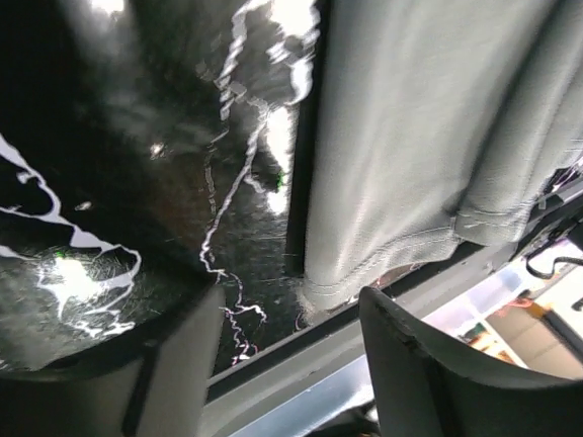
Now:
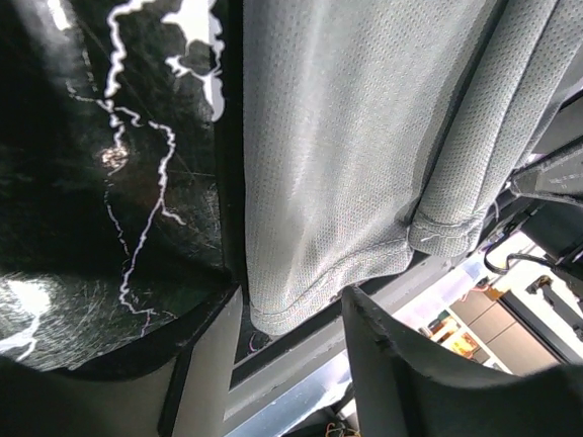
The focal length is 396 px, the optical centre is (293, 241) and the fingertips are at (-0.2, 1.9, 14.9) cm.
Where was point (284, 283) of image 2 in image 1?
[337, 257]
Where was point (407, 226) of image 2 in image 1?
[453, 215]
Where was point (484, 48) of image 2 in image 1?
[536, 43]
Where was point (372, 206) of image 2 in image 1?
[422, 193]
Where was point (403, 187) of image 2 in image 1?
[451, 177]
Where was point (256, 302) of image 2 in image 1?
[310, 274]
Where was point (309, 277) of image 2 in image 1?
[359, 255]
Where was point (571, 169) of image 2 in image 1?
out of view
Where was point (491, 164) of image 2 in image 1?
[537, 155]
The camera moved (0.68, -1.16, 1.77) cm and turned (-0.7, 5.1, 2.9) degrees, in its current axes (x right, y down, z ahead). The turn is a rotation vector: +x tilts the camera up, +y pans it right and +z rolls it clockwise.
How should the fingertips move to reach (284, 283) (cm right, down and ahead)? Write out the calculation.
Same point in image 1: (337, 257)
Lens distortion: small
Without the rotation = (337, 257) rotated by (0.7, -5.1, -2.9) degrees = (302, 251)
Shift in y = 251 − 283 = -32 px
Pixels from centre = 251 − 241 = 10 px
Depth = (focal length × move down − pixels from centre × move ahead) / shift = (396 × (-1.16) − 10 × 1.77) / (-32) = (-459.36 − 17.7) / (-32) = -477.06 / (-32) = 14.9 cm
Right of the camera = (x − centre x) × depth / focal length = (284 − 293) × 14.9 / 396 = -0.3 cm
Down from the camera = (y − centre y) × depth / focal length = (283 − 241) × 14.9 / 396 = 1.6 cm
Offset = (right, down, depth) − fingertips = (-0.3, 1.6, 14.9) − (-0.2, 1.9, 14.9) = (-0.1, -0.3, 0.0) cm
If I closed now, would that point be between the fingertips? yes
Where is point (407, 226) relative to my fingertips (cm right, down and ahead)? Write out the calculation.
Same point in image 1: (453, 215)
Lens distortion: small
Without the rotation = (453, 215) rotated by (0.7, -5.1, -2.9) degrees = (412, 204)
Shift in y = 204 − 226 = -22 px
Pixels from centre = 204 − 241 = -37 px
Depth = (focal length × move down − pixels from centre × move ahead) / shift = (396 × (-1.16) − (-37) × 1.77) / (-22) = (-459.36 − (-65.49)) / (-22) = -393.87 / (-22) = 17.9 cm
Right of the camera = (x − centre x) × depth / focal length = (407 − 293) × 17.9 / 396 = 5.2 cm
Down from the camera = (y − centre y) × depth / focal length = (226 − 241) × 17.9 / 396 = -0.7 cm
Offset = (right, down, depth) − fingertips = (5.2, -0.7, 17.9) − (-0.2, 1.9, 14.9) = (5.4, -2.6, 3.0) cm
If I closed now, would that point be between the fingertips? no
